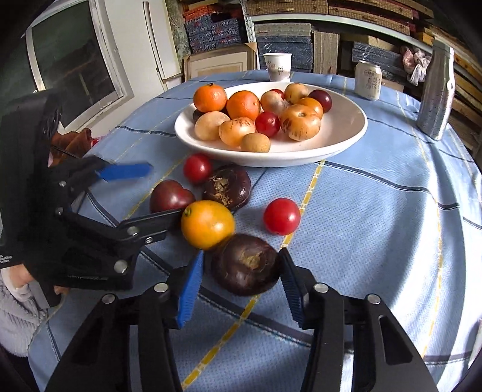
### A gripper starting at the camera moves straight at a fixed speed. Which of the cup or the cherry tomato @ (x=282, y=216) takes more time to reach? Answer in JSON.
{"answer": "the cup"}

### Trimming the image from the top edge downward, which of the cup or the cherry tomato @ (x=282, y=216) stays visible longer? Answer in JSON.
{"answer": "the cherry tomato"}

### Does the cherry tomato @ (x=282, y=216) fail to be farther from the camera than the cup? Answer in JSON.
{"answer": "yes"}

